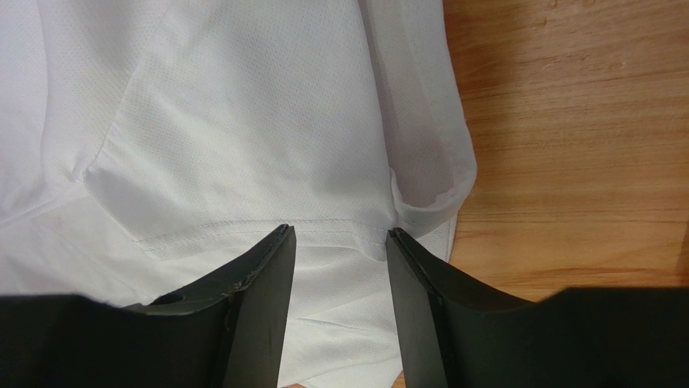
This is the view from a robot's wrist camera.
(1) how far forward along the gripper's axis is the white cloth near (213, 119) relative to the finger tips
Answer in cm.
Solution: I'd say 4.6 cm.
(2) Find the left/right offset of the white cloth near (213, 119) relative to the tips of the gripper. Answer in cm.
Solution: Something like 5.8 cm left.
